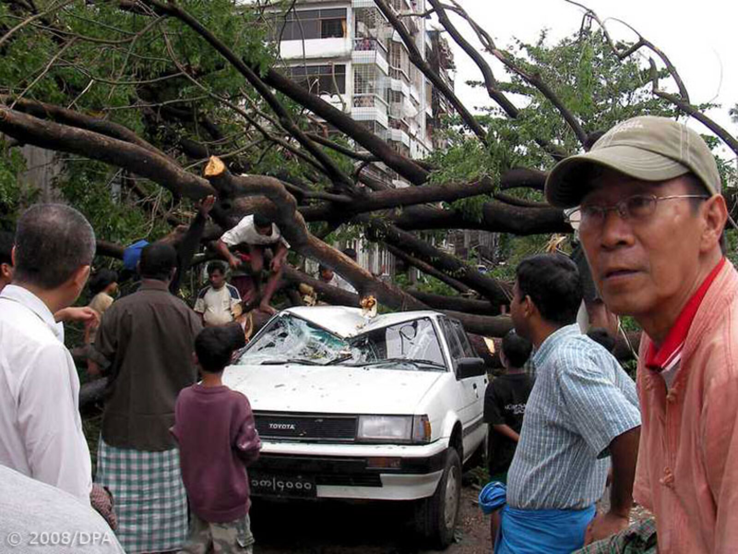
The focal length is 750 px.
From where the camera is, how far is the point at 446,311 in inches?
366

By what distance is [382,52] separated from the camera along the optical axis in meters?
35.5

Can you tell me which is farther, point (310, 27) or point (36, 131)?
point (310, 27)

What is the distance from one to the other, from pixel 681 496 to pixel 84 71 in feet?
22.2

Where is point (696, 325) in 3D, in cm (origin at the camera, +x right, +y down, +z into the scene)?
(60, 9, 138)

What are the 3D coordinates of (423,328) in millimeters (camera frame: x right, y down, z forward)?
(466, 443, 6383)

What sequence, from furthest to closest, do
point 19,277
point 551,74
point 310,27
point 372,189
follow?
point 310,27, point 372,189, point 551,74, point 19,277

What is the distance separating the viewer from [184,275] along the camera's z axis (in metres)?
7.78

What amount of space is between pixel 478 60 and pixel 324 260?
3.34 metres

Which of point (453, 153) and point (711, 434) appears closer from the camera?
point (711, 434)

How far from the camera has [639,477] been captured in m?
1.80

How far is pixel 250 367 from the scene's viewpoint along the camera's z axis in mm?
5984

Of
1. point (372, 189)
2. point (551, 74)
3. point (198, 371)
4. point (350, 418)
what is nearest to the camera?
point (350, 418)

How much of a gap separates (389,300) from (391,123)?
2773 centimetres

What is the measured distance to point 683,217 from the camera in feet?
4.91

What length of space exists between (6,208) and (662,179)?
803 centimetres

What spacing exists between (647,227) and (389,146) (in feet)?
26.4

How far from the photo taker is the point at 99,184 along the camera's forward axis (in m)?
8.29

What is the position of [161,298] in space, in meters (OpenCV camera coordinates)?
(-1.21, 0.12, 4.36)

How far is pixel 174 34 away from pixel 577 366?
6.09 metres

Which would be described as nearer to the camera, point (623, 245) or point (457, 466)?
point (623, 245)

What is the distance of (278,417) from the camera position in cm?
511

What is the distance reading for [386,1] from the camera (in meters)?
9.60
